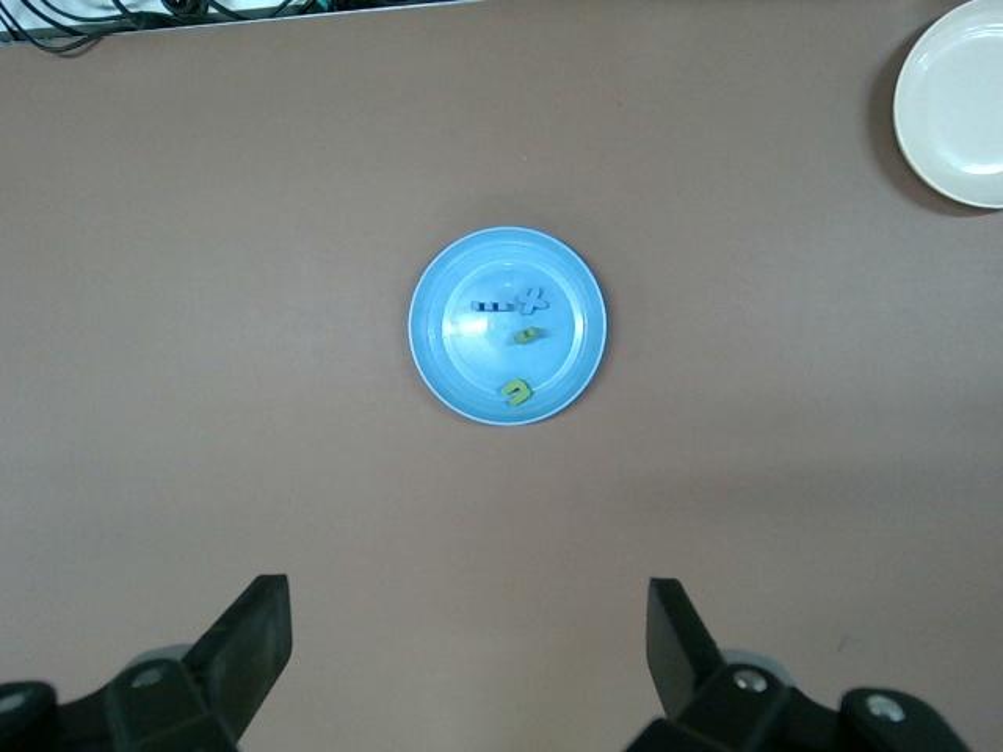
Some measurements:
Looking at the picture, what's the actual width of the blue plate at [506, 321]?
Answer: The breadth of the blue plate at [506, 321] is about 19.9 cm.
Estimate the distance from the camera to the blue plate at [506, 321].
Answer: The estimated depth of the blue plate at [506, 321] from the camera is 63.0 cm.
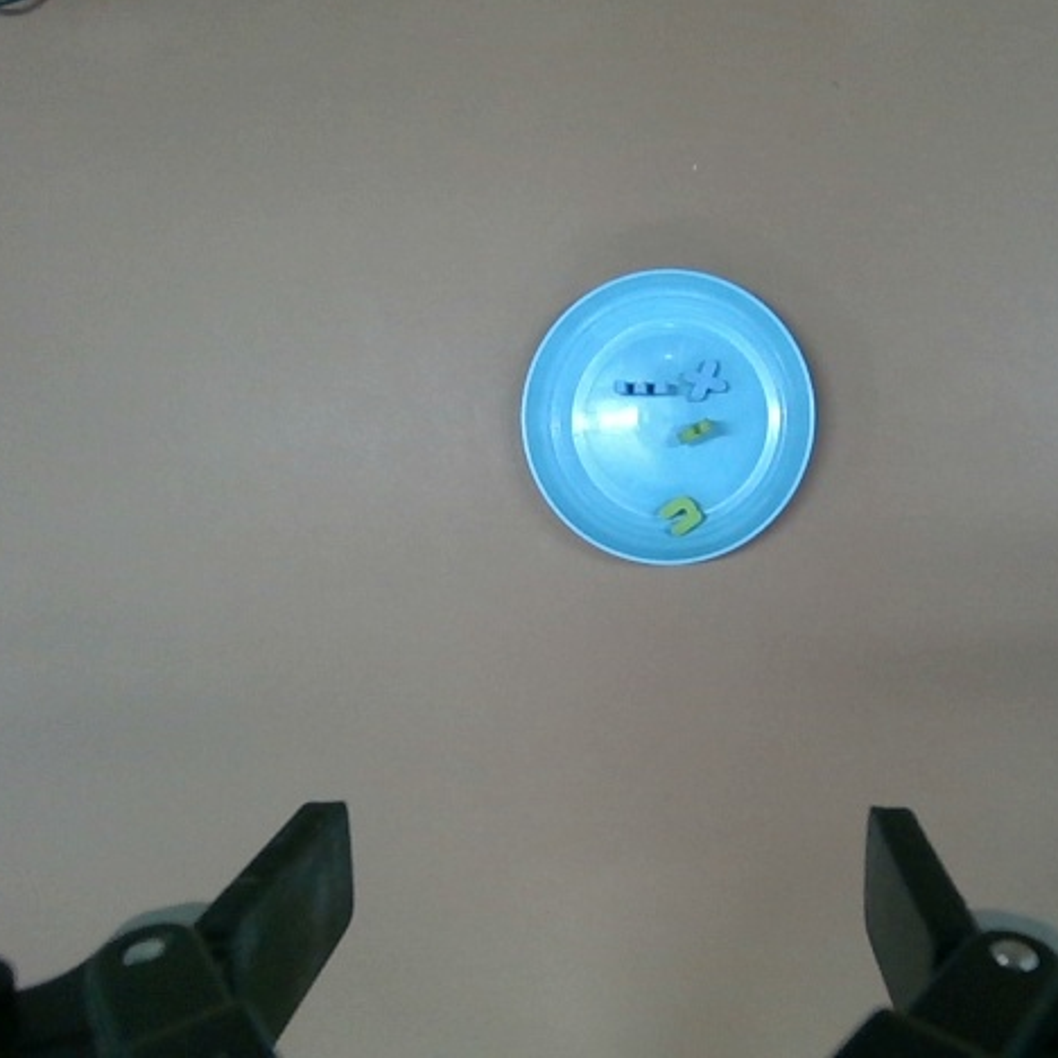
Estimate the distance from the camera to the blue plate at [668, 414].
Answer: The estimated depth of the blue plate at [668, 414] from the camera is 61.3 cm.
